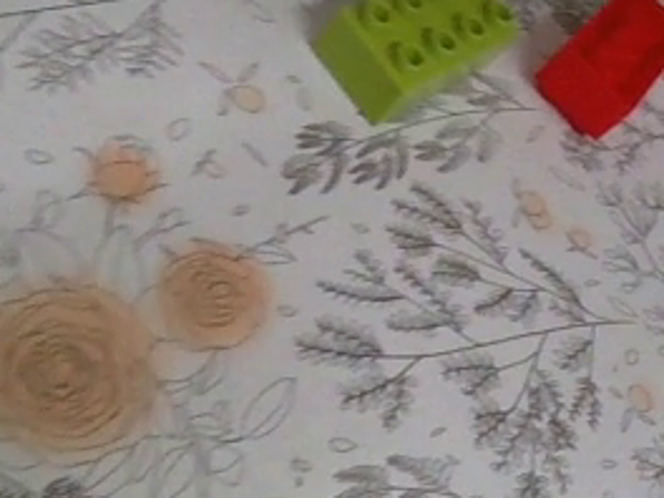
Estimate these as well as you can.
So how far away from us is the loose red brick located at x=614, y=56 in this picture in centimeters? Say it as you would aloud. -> thirty-four centimetres
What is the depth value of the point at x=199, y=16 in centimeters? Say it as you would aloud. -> twenty-nine centimetres
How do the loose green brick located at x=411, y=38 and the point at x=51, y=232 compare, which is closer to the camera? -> the point at x=51, y=232
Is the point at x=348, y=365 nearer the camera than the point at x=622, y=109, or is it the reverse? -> the point at x=348, y=365
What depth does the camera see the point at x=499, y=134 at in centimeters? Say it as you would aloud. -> thirty-two centimetres
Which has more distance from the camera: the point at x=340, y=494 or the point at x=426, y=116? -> the point at x=426, y=116
